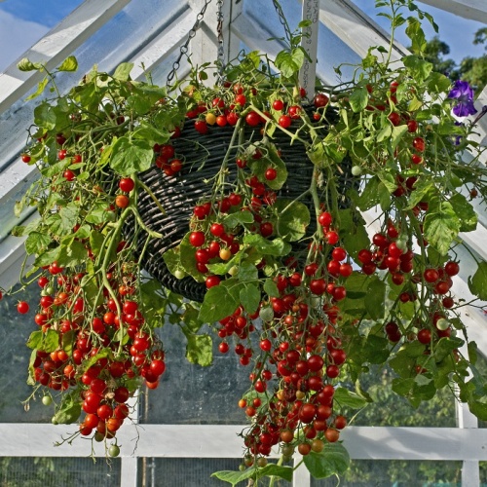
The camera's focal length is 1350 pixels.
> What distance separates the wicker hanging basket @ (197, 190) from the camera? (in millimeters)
1851mm from the camera.
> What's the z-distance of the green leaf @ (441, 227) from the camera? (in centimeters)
Roughly 169.5cm.
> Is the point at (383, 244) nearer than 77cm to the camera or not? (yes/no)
No
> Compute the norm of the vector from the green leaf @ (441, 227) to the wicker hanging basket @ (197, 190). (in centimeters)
Best guess: 35.2cm.
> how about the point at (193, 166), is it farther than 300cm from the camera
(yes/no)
No
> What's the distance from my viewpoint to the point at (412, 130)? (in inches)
The camera is 73.1in from the point at (412, 130).
